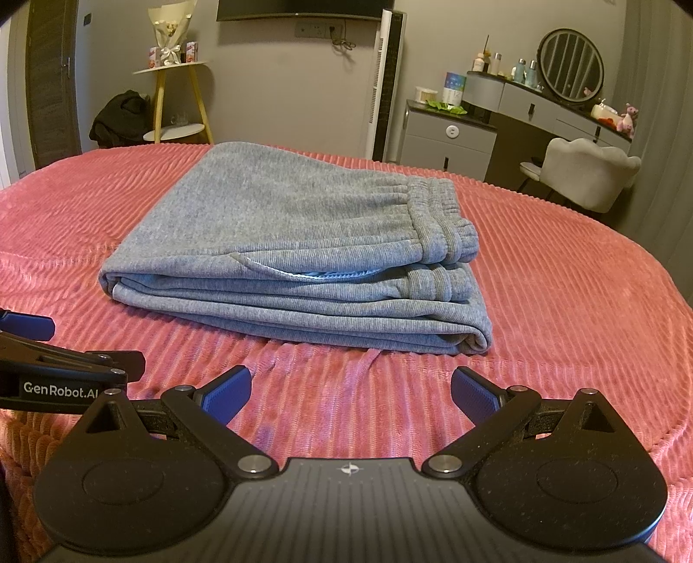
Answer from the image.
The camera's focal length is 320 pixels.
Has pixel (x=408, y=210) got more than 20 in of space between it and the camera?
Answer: no
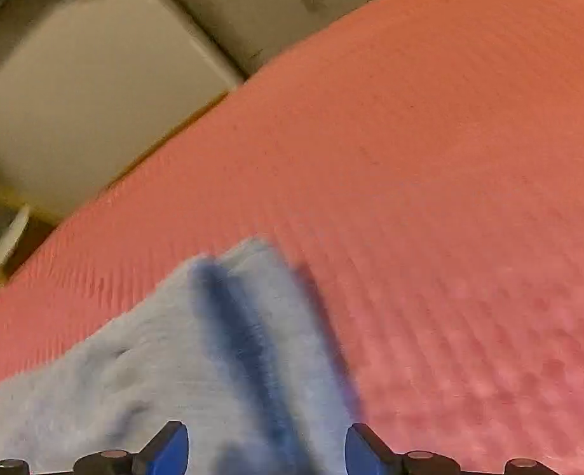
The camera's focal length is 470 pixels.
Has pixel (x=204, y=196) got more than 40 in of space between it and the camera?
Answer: no
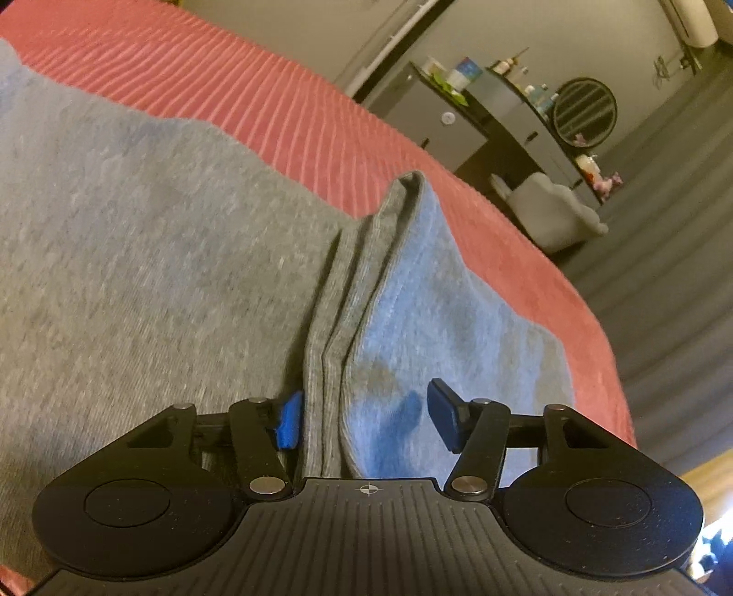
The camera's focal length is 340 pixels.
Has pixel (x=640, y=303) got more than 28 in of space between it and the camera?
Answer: yes
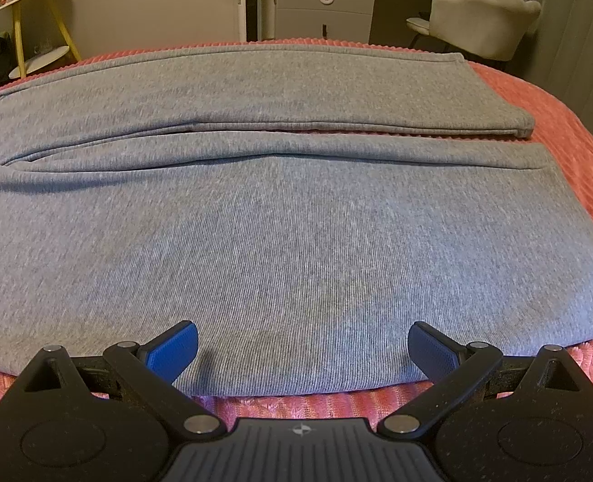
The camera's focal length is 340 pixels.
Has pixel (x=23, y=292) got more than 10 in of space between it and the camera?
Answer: no
